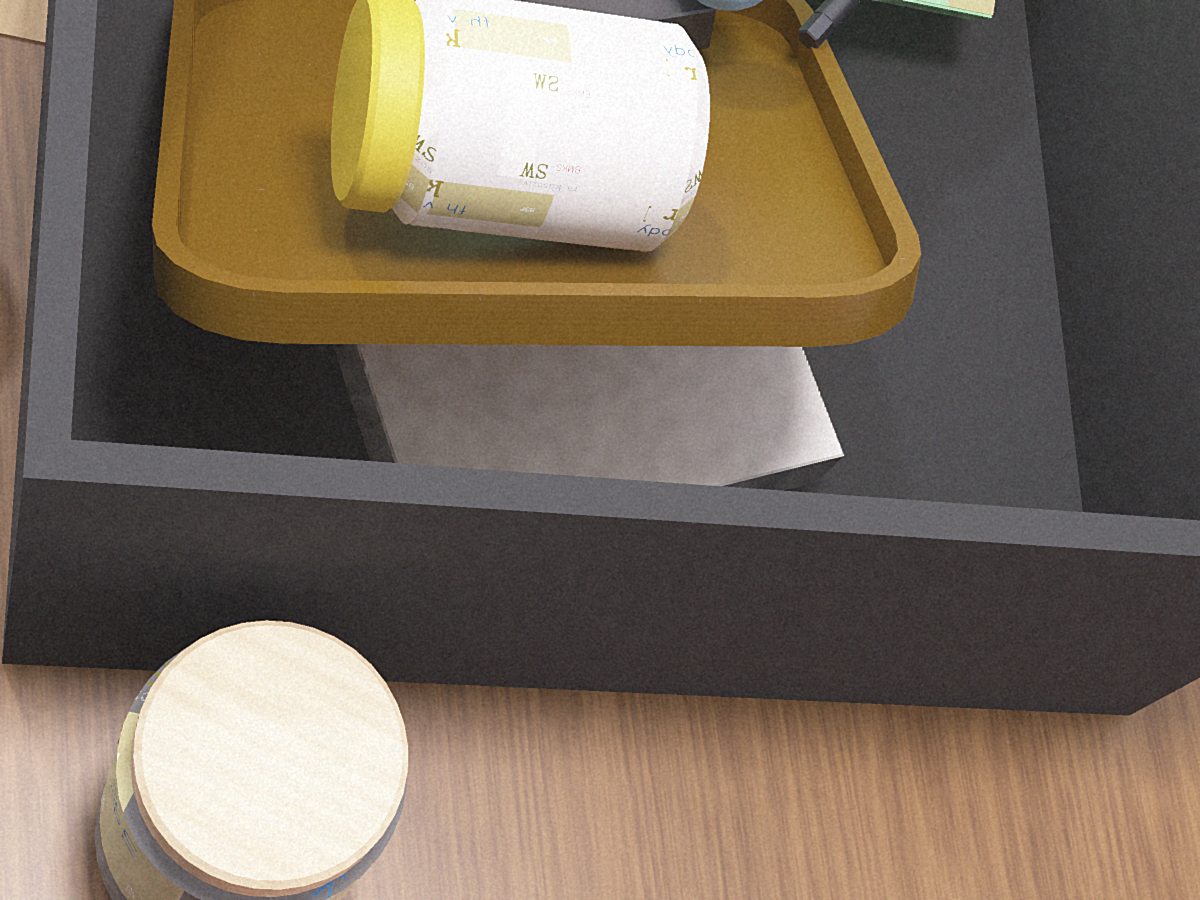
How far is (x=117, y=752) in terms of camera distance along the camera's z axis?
2.071 ft

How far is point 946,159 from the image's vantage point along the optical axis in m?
0.893

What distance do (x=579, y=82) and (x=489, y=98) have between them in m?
0.027

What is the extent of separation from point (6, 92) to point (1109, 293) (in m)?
0.407

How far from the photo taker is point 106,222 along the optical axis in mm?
786

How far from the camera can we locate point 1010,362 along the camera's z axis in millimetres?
866

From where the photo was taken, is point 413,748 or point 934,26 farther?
point 934,26

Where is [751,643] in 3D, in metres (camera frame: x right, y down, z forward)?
(0.049, 0.062, 0.728)

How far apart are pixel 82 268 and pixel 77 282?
188 millimetres

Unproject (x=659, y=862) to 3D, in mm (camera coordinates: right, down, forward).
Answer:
(20, 139, 760)

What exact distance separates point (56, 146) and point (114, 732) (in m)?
0.210

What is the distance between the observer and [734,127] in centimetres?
76.9

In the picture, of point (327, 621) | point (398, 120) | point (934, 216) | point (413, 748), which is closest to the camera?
point (398, 120)

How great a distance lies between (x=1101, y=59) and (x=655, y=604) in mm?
316

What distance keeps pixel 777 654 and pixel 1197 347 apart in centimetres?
18.3

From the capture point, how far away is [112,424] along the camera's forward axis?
2.493 ft

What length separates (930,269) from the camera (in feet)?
2.860

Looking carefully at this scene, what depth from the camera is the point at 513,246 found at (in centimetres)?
68.9

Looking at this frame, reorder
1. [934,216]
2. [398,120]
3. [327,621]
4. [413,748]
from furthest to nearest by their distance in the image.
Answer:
[934,216]
[413,748]
[327,621]
[398,120]

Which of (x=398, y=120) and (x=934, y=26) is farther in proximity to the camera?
(x=934, y=26)

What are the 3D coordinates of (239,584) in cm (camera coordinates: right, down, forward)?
(-10.5, 3.9, 65.6)

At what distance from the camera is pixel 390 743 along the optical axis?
63.3cm

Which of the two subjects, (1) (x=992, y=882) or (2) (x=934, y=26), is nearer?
(1) (x=992, y=882)
